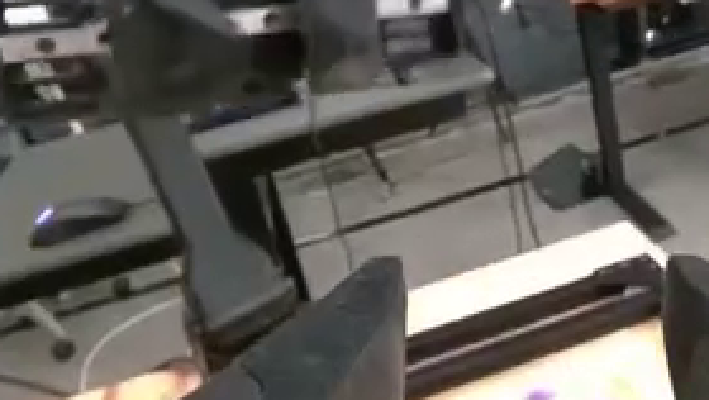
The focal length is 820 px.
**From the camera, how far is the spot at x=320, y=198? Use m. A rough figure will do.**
Somewhere near 3.52 m.

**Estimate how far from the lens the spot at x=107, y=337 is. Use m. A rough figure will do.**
Maybe 2.87 m.

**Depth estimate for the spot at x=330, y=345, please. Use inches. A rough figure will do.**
Somewhere near 3 in.

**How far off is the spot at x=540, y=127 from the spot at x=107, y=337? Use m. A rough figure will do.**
About 1.95 m.

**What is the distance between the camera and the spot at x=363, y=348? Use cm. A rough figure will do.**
8 cm.

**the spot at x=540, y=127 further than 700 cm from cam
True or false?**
False.

